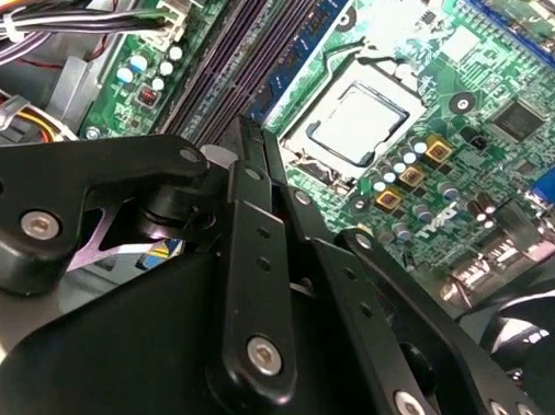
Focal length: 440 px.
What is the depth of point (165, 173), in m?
0.107
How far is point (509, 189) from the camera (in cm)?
23.7
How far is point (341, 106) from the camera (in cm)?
21.3
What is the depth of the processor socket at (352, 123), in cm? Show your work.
True size ≈ 5.5 cm
Opposite edges: (323, 164), (389, 74)
Size in pixels = sqrt((389 - 323)^2 + (164 - 74)^2) = 112 px
Distance from the camera = focal length * true size / size in pixels = 440 * 5.5 / 112 = 21.6 cm
